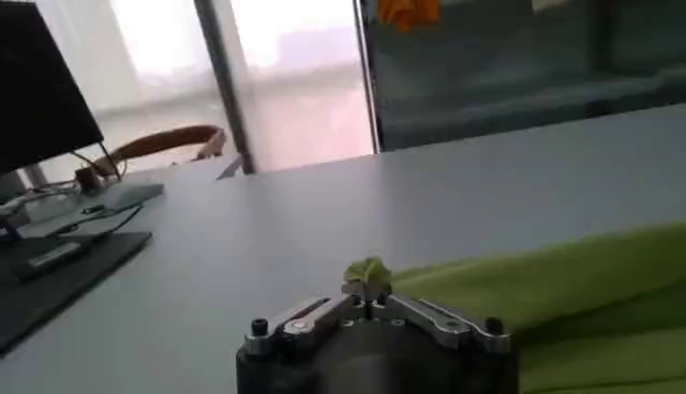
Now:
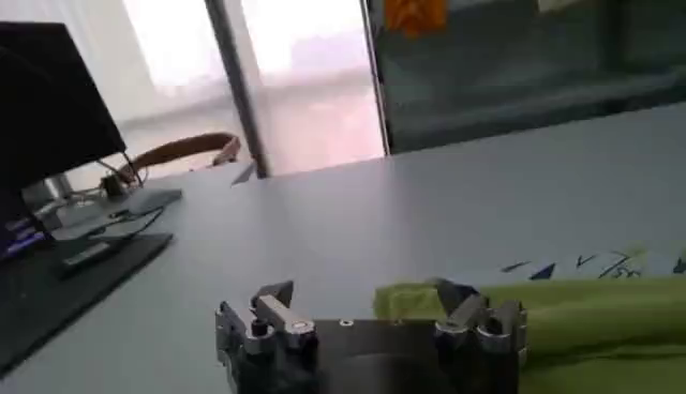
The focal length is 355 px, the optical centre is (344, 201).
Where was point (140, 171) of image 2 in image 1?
[119, 164]
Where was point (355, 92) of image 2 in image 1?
[345, 87]
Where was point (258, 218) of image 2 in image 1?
[245, 216]
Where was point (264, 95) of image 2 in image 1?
[250, 88]
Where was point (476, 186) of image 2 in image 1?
[475, 185]
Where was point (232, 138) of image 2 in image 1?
[217, 131]
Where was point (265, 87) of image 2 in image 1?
[252, 79]
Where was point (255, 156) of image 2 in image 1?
[241, 150]
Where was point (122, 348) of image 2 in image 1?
[89, 362]
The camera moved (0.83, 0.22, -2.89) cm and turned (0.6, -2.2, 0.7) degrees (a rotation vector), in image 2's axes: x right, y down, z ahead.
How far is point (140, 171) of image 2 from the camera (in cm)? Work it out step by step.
Match in image 1: (119, 164)
Lens distortion: small
Corrected for the turn = (119, 164) rotated by (-0.6, 2.2, -0.7) degrees = (137, 171)
Shift in x = 137 - 140 = -3 px, too small to triangulate
Estimated depth ≈ 173.8 cm
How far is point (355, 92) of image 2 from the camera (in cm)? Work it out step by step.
Match in image 1: (345, 87)
Lens distortion: small
Corrected for the turn = (345, 87) rotated by (-0.6, 2.2, -0.7) degrees = (357, 91)
Shift in x = 357 - 355 = 2 px, too small to triangulate
Estimated depth ≈ 172.1 cm
